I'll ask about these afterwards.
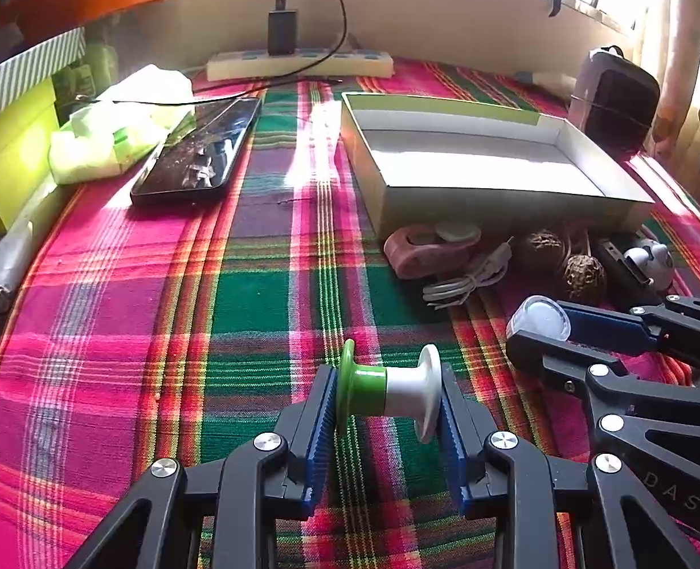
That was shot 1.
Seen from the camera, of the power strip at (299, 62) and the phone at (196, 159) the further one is the power strip.
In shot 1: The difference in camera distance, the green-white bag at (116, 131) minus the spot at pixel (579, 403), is 7.4 centimetres.
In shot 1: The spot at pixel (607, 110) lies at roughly 28.6 centimetres from the camera.
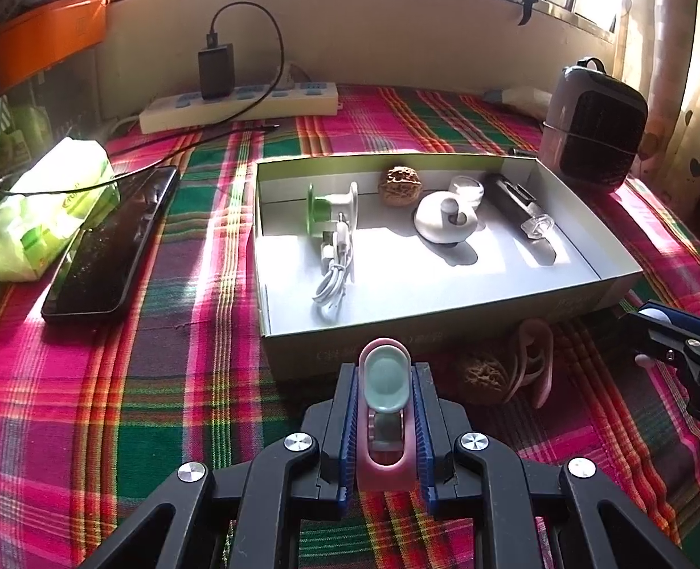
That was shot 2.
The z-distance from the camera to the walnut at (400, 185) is 23.7 centimetres.
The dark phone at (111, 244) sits 20.4 centimetres from the camera.
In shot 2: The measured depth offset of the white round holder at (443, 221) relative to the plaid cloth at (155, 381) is 6.8 centimetres.
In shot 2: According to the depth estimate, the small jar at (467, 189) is 24.9 centimetres from the camera.
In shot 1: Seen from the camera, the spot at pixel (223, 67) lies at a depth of 38.4 centimetres.
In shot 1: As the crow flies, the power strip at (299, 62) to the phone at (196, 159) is 26.3 centimetres.
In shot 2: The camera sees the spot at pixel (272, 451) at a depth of 7.6 centimetres.
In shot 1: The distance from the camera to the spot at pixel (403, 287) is 17.3 centimetres.
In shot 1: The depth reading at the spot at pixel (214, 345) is 14.6 centimetres.
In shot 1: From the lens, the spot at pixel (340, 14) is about 44.7 centimetres away.
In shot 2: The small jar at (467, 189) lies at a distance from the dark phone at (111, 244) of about 26.5 centimetres.
